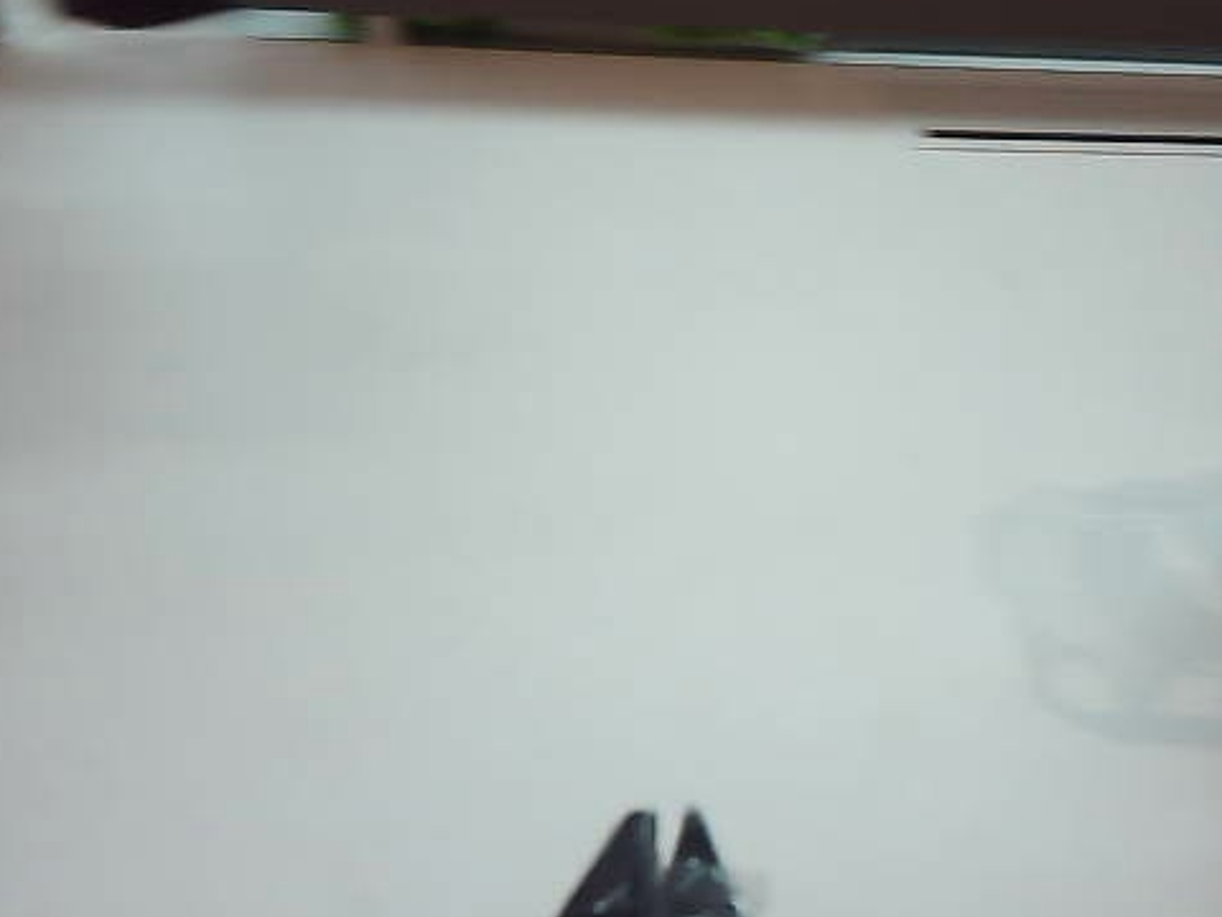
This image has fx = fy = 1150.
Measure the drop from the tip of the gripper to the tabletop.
The drop is 14.5 centimeters.

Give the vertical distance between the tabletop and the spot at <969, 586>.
Its height is 0.0 centimeters.

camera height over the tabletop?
It's 22.9 centimeters up.

